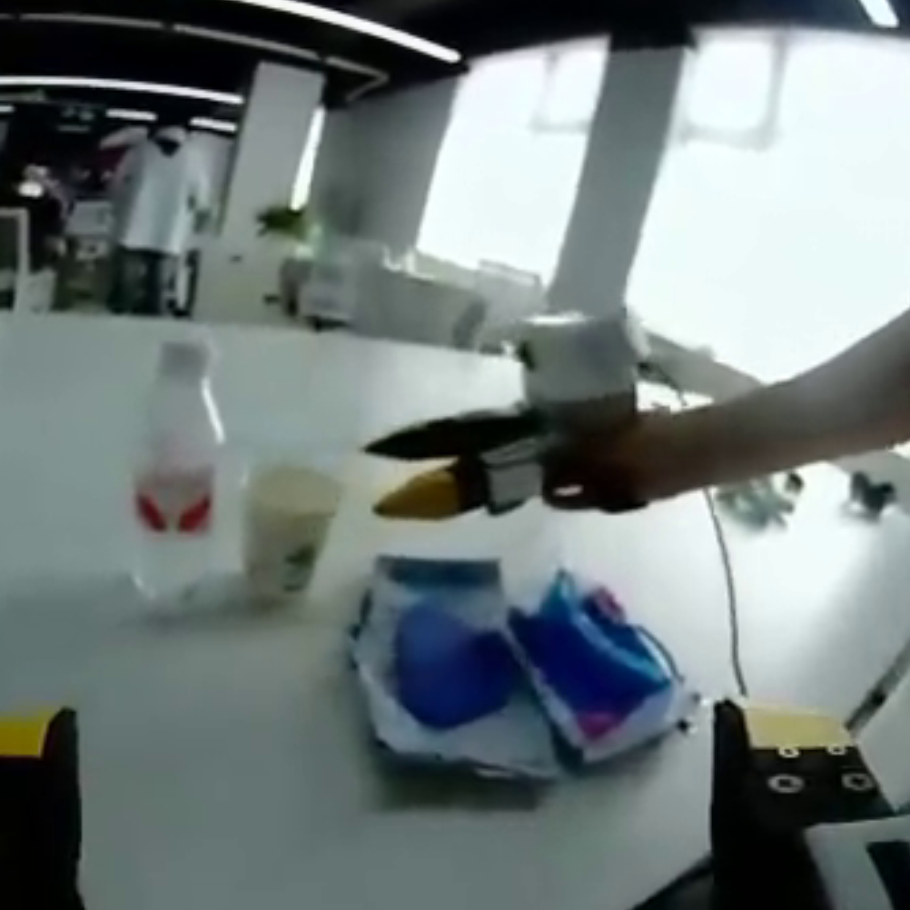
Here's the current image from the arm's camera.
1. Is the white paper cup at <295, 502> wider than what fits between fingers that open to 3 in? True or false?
false
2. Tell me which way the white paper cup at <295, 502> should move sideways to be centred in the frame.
right
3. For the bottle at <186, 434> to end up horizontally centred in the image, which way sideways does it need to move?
right
